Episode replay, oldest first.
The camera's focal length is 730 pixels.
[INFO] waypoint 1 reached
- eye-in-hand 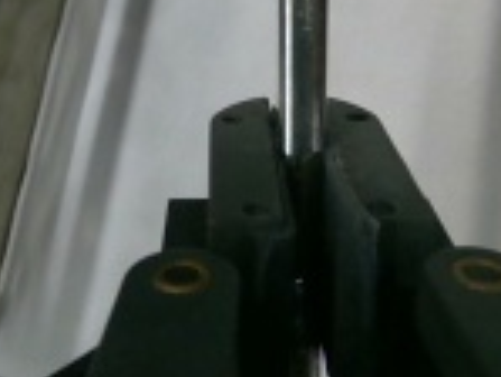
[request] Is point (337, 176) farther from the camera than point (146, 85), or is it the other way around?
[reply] point (146, 85)
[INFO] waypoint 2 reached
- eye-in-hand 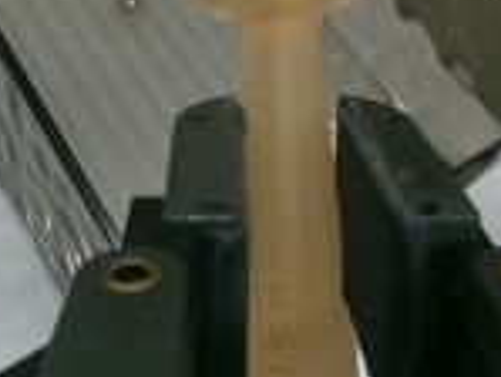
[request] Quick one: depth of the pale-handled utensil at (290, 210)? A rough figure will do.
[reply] 85 millimeters
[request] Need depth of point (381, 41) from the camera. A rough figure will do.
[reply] 281 millimeters
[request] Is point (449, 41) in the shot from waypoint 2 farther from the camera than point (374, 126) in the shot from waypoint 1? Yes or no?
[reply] yes
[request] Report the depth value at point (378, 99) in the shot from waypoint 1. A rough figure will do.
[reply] 163 millimeters
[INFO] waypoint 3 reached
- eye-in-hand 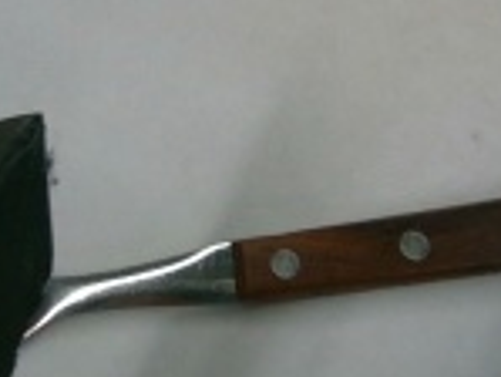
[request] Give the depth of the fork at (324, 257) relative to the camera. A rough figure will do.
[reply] 151 millimeters
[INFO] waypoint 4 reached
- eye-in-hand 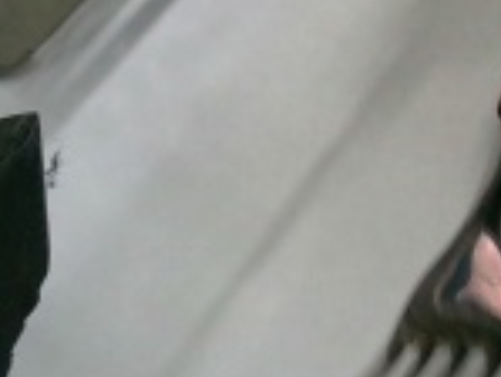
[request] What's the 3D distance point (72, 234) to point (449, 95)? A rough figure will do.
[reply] 130 millimeters
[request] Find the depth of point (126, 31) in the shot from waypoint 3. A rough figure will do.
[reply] 171 millimeters
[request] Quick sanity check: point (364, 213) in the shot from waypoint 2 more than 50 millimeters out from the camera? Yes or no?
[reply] yes
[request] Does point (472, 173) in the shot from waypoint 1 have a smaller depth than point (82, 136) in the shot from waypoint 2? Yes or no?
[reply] yes
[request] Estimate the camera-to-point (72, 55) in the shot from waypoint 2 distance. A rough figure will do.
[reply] 258 millimeters
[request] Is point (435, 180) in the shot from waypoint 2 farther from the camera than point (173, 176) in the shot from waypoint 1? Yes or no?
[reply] no
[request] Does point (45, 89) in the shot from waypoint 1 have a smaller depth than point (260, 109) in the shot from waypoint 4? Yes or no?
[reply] yes
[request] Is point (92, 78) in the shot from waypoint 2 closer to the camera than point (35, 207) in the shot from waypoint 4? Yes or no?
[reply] no
